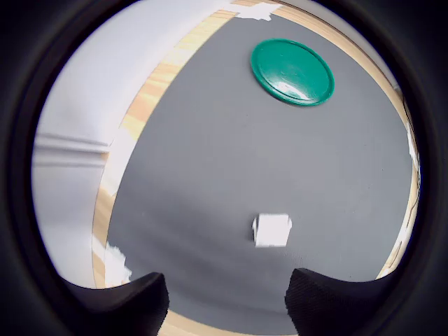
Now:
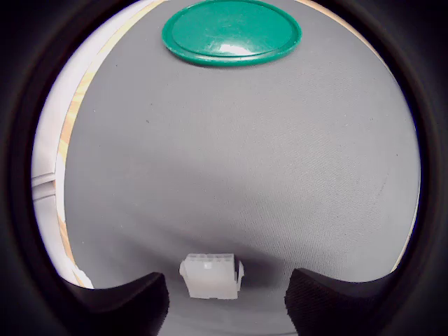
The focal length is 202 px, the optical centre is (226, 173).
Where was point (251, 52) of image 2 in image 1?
[303, 97]
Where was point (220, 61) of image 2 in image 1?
[285, 98]
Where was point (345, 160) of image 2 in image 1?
[345, 169]
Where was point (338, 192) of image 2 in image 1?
[339, 186]
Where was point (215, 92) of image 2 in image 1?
[283, 118]
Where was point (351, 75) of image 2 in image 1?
[357, 117]
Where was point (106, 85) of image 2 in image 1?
[195, 84]
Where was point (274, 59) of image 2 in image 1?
[315, 104]
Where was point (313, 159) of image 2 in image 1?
[328, 165]
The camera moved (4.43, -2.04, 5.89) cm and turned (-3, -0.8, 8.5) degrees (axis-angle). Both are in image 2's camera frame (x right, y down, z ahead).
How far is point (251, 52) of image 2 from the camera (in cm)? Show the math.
Match in image 1: (303, 97)
Lens distortion: too large to triangulate
Depth ≈ 7.8 cm
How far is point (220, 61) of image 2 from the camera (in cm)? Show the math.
Match in image 1: (285, 98)
Lens distortion: too large to triangulate
Depth ≈ 7.9 cm
